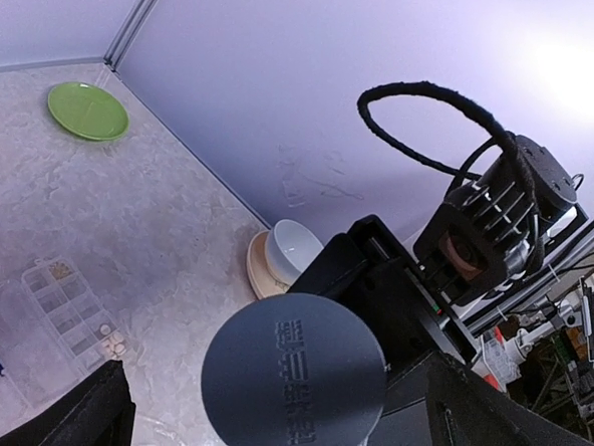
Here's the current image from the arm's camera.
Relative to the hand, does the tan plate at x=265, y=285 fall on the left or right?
Left.

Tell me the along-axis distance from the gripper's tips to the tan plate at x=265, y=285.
36.1 centimeters.

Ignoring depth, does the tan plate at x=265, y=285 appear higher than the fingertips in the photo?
Yes.

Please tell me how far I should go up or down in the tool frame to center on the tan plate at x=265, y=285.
25.5 centimeters down.

